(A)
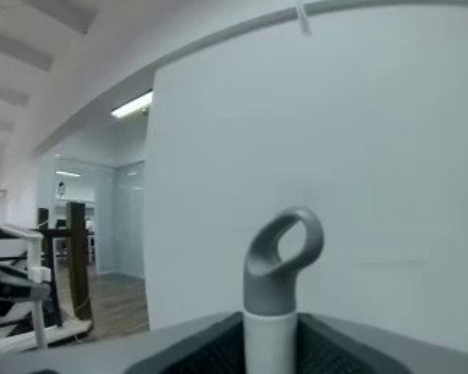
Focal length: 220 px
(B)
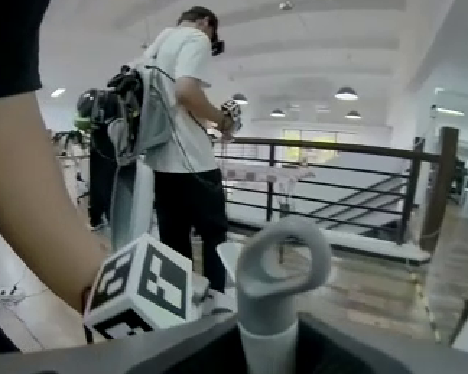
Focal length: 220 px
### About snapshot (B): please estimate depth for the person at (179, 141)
The depth is 0.882 m.

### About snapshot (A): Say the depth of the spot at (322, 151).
Estimated at 0.816 m.

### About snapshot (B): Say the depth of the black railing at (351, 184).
Maybe 2.023 m.

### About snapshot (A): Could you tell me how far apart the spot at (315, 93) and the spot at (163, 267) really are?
Roughly 1.168 m.

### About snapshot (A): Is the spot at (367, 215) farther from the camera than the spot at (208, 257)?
no

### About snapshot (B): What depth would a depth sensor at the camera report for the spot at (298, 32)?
That's 3.903 m.

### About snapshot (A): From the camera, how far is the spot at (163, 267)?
Its depth is about 1.166 m.

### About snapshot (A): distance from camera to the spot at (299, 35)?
Looks like 0.938 m.

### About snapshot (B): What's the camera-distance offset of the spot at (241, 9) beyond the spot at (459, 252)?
Roughly 1.886 m farther from the camera.

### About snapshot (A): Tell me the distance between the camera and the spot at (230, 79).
I'd say 1.098 m.

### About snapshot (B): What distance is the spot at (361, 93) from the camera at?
The depth is 4.646 m.

